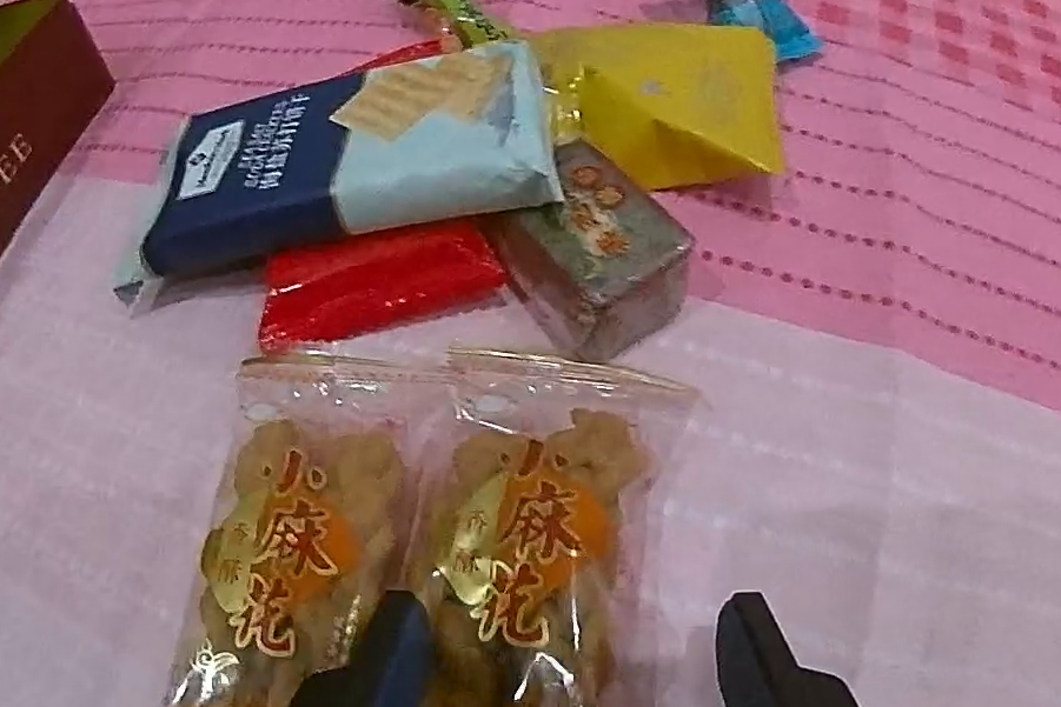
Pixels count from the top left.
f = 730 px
- Is the grey block's width under 10 cm?
- Yes
- nearer the camera? the grey block or the yellow pouch
- The grey block
- Please check if the red packet's width goes beyond 5 cm.
- No
